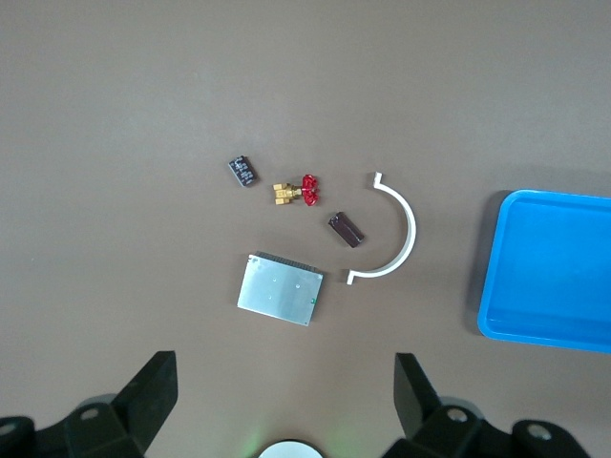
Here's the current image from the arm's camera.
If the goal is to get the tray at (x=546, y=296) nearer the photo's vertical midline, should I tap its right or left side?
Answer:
right
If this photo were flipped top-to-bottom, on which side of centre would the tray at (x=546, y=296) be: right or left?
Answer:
right
